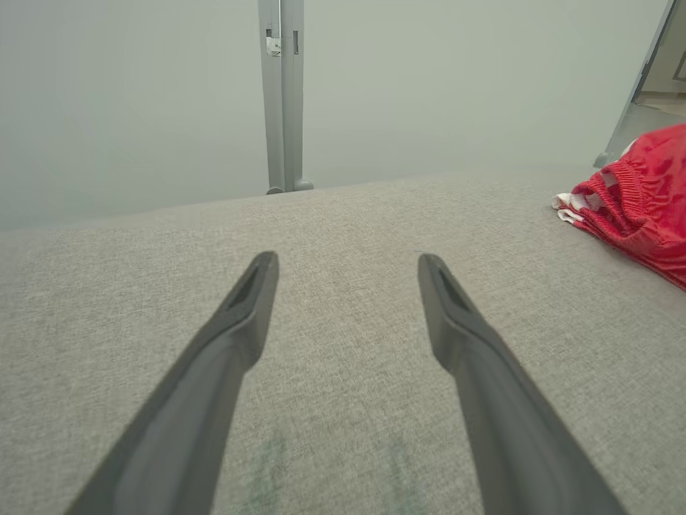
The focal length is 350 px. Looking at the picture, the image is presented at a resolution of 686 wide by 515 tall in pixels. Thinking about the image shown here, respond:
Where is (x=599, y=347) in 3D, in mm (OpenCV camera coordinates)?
(143, 51, 195)

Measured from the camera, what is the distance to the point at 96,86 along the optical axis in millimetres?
467

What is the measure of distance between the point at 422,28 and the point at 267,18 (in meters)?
0.296

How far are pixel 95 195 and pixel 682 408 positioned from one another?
0.694 meters

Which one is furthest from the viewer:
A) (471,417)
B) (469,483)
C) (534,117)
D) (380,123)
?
(534,117)

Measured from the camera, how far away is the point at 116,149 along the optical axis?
520mm

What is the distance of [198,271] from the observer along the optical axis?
0.226 meters

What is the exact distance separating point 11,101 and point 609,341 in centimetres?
68.9

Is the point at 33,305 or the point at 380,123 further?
the point at 380,123

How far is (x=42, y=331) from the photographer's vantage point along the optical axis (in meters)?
0.176

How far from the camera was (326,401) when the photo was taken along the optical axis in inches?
6.13

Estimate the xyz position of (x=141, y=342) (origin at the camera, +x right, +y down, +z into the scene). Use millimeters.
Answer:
(-102, 43, 175)

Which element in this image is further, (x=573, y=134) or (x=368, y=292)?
(x=573, y=134)

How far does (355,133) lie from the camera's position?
694 mm

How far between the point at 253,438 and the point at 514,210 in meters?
0.306

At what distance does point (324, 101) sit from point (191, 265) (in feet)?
1.644

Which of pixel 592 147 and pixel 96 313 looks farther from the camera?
pixel 592 147

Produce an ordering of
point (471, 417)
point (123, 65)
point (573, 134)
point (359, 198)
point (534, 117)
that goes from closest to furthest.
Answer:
point (471, 417), point (359, 198), point (123, 65), point (534, 117), point (573, 134)

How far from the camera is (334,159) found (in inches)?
27.81

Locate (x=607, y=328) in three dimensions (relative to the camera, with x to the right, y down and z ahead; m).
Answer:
(0.159, 0.043, 0.209)

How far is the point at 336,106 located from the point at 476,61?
0.331 meters

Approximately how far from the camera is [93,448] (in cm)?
13.2

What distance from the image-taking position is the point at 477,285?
232mm
